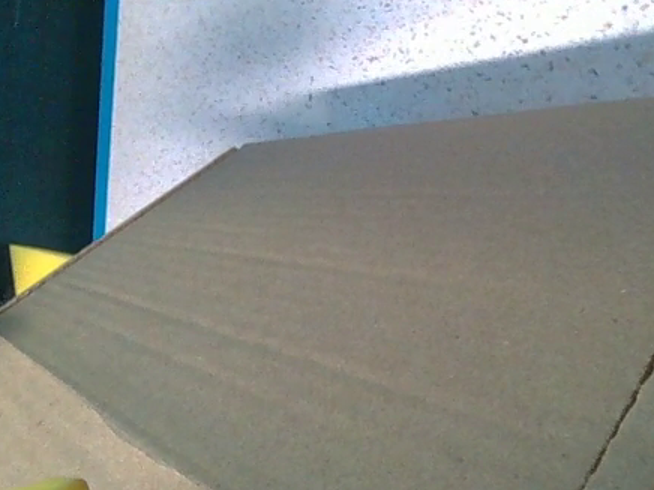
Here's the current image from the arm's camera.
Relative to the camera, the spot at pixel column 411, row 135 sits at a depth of 9.1 inches.
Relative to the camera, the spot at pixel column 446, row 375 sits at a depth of 4.1 inches.
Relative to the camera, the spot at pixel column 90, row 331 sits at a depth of 7.6 inches.
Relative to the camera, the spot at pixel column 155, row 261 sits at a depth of 9.0 inches.
